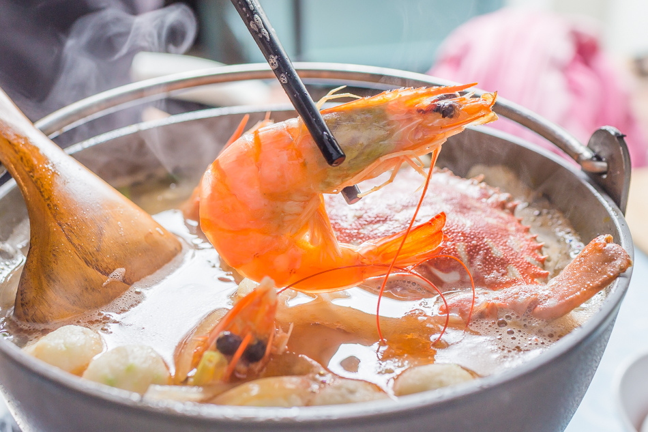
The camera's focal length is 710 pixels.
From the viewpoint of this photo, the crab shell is 0.278 m away.
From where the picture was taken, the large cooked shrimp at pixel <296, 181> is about 0.232 m away.
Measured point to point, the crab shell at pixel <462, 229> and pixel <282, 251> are 0.077 m apart.
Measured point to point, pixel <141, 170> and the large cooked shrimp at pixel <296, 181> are 0.143 m apart.
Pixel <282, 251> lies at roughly 0.242 m from the camera.
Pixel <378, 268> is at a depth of 0.244 m.
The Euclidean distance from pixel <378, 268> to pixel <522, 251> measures 0.064 m.
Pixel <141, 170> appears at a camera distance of 0.350 m.
